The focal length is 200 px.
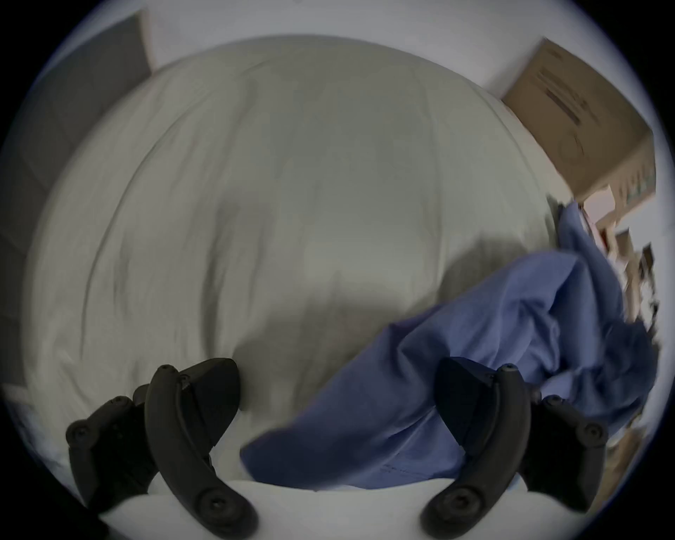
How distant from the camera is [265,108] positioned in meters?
0.125

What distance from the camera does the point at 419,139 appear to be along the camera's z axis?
0.453 ft

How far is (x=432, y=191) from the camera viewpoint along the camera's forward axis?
0.119 meters

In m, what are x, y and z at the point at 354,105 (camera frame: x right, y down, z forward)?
(0.015, -0.152, 0.142)

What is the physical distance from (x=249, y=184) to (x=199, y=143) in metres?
0.073

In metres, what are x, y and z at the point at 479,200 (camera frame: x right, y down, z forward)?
(0.112, -0.056, 0.127)

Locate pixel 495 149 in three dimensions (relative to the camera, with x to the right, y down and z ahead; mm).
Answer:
(206, -158, 174)

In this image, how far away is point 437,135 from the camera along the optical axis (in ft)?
0.484

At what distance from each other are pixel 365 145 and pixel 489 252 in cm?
11.5

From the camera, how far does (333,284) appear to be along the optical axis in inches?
3.53

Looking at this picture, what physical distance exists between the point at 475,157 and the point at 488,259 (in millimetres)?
121

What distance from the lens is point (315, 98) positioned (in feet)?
0.454

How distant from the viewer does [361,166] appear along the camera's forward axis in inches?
4.53

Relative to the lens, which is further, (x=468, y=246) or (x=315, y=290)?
(x=468, y=246)

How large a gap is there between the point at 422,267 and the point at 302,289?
0.205 ft

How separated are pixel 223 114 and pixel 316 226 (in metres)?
0.146

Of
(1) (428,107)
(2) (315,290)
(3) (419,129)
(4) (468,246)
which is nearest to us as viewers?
(2) (315,290)

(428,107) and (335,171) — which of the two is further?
(428,107)

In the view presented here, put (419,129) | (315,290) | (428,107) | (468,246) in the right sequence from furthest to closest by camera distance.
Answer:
(428,107) > (419,129) > (468,246) > (315,290)

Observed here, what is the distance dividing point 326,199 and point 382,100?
0.157 meters

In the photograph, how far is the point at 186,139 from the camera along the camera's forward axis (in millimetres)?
108

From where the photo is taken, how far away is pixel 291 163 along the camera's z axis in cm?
10.8

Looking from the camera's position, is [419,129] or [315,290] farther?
[419,129]
